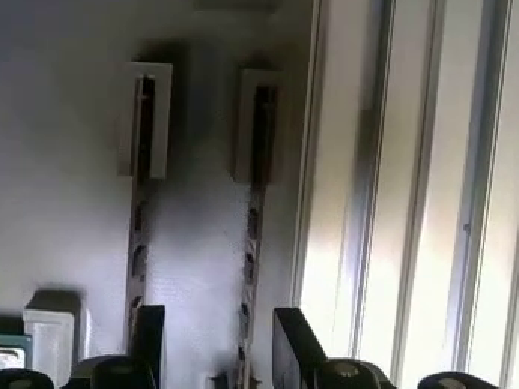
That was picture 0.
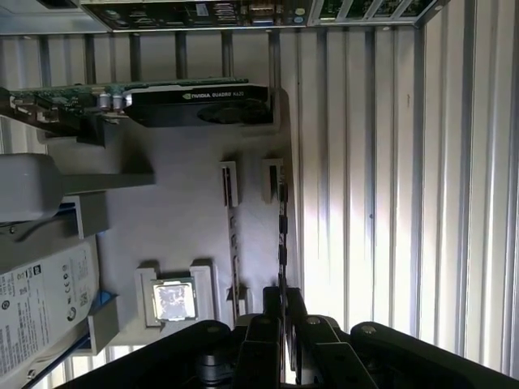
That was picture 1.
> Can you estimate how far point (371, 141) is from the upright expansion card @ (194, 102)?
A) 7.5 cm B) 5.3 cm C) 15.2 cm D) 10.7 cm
C
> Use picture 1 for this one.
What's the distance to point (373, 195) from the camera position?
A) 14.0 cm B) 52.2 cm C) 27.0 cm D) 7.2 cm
C
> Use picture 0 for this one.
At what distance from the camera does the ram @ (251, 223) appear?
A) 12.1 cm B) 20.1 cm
B
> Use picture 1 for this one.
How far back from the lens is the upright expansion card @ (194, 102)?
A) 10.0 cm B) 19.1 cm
B
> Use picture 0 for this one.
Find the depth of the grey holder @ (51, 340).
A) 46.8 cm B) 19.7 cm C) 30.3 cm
B
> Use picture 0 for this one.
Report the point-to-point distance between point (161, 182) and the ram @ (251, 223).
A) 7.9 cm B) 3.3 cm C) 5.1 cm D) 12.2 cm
B
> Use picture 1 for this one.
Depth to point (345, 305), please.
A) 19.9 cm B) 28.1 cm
B
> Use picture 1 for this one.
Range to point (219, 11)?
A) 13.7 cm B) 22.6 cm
B
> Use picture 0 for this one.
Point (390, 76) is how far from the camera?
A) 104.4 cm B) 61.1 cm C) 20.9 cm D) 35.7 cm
C
